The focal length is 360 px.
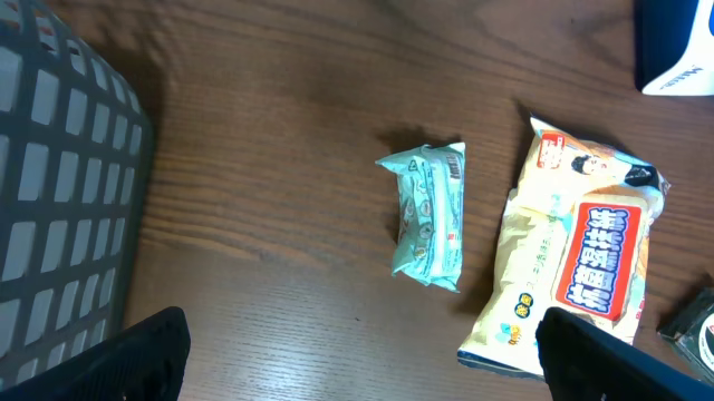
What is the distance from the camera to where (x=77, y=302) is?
0.224 m

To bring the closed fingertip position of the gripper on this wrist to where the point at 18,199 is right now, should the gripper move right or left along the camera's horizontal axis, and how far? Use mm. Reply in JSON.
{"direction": "left", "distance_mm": 152}

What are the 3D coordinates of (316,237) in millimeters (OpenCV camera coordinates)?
(-38, 32, 315)

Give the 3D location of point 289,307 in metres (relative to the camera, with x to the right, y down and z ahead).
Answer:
(-0.060, 0.092, 0.310)

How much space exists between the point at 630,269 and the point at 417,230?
0.505 feet

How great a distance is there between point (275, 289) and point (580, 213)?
0.256m

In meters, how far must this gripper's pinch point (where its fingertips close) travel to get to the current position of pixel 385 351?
0.239

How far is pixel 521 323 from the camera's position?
27.0 cm

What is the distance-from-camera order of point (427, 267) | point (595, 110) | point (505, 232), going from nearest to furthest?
point (427, 267), point (505, 232), point (595, 110)

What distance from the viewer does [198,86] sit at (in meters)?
0.317

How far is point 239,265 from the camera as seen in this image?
31.0 cm

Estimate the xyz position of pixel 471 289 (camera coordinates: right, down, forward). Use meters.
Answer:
(0.099, 0.078, 0.320)

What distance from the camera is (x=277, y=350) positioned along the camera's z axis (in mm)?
308

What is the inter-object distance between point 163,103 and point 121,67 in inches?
1.93

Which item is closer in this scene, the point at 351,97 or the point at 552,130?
the point at 552,130

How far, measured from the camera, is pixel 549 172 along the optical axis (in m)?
0.289

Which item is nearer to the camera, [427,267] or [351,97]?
[427,267]

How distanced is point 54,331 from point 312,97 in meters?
0.243

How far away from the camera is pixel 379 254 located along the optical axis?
0.317 meters

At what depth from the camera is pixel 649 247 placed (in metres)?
0.332

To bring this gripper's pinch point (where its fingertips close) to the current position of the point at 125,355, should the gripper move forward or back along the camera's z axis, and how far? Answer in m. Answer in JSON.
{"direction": "back", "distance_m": 0.020}

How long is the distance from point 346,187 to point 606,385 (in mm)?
264

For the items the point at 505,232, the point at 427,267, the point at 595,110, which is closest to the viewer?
the point at 427,267

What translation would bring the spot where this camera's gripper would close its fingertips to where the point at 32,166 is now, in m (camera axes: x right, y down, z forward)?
(-0.151, -0.050, 0.071)

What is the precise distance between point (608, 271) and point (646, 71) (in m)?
0.203

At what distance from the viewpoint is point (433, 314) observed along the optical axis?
1.040 ft

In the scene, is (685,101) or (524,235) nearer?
(524,235)
